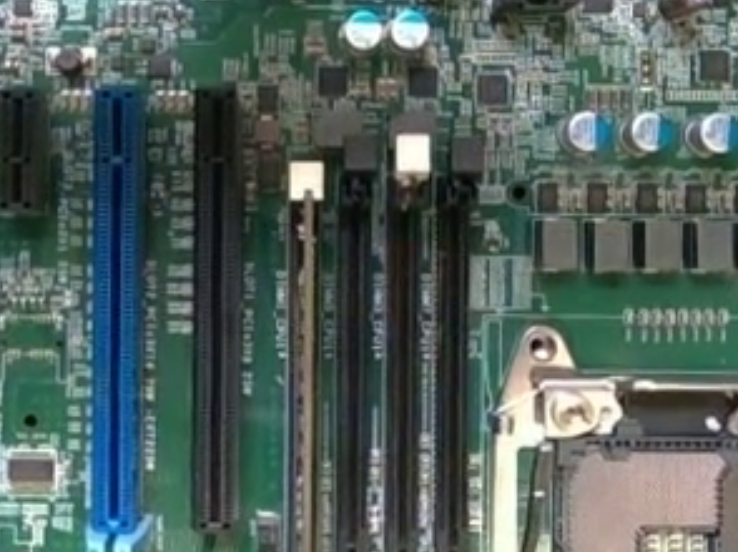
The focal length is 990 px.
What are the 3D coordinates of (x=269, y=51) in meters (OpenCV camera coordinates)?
(-0.021, -0.048, 0.207)

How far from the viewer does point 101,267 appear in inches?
7.74

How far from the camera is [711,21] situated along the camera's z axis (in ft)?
0.705

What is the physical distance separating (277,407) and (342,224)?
0.041 metres

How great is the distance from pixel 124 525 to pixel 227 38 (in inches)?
4.07

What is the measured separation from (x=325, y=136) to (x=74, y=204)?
0.055 metres

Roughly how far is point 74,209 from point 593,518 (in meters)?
0.127

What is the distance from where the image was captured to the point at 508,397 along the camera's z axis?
214mm

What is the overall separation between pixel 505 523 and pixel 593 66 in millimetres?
98

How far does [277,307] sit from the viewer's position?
20.9 centimetres

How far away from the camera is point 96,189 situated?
0.641ft

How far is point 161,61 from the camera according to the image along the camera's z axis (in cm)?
20.4

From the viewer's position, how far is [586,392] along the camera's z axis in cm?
21.2

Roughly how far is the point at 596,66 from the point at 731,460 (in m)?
0.086

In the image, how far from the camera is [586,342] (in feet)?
0.707

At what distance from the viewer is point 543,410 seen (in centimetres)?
21.3

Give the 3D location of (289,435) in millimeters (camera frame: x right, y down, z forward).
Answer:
(-17, 33, 209)

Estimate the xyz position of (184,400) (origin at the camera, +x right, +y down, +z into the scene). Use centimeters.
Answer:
(-3.9, 2.6, 20.9)
